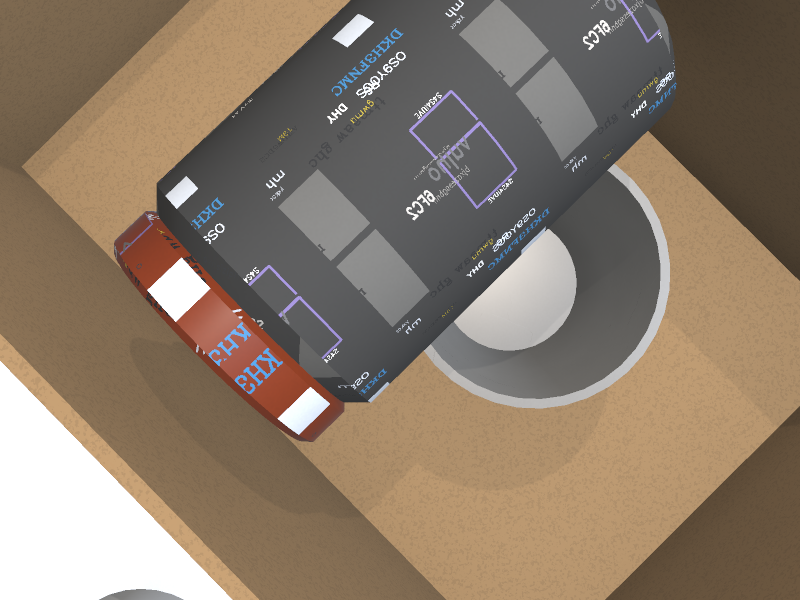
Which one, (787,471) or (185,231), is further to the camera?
(787,471)

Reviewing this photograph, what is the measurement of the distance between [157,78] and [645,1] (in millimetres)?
226

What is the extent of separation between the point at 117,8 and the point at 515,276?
7.16 inches

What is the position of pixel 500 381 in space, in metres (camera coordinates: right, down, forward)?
(0.034, 0.027, 0.317)

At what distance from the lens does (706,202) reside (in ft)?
1.252

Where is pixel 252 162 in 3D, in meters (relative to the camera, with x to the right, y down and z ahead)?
(-0.035, -0.032, 0.222)

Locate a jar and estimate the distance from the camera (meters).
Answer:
(388, 187), 0.217 meters

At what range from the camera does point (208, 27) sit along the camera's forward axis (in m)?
0.387

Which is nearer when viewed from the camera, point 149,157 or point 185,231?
point 185,231

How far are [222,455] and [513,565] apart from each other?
0.150 metres

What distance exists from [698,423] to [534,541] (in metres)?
0.081

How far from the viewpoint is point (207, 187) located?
0.732ft

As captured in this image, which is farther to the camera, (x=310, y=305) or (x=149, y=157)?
(x=149, y=157)

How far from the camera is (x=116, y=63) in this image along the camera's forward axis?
38.0cm

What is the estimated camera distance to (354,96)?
221 millimetres

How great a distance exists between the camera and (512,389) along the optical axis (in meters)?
0.308

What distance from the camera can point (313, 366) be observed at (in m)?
0.225

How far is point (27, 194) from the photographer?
0.355 meters
